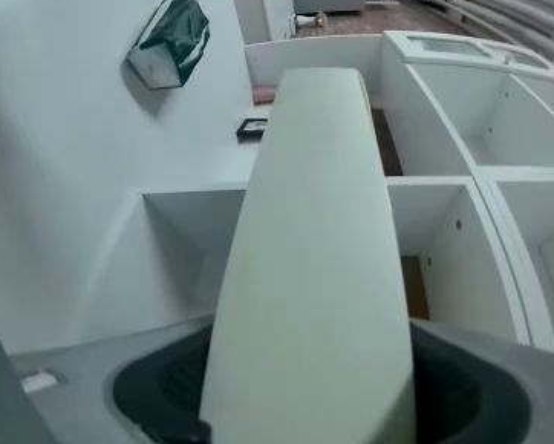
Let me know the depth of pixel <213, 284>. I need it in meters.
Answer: 0.522 meters
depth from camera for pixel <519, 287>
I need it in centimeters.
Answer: 16.6 centimeters
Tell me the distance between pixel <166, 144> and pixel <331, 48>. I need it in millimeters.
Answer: 708 millimeters
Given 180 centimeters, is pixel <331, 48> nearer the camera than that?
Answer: yep
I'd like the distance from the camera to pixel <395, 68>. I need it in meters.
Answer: 0.562 meters
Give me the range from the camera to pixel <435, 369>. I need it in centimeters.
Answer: 6.4 centimeters
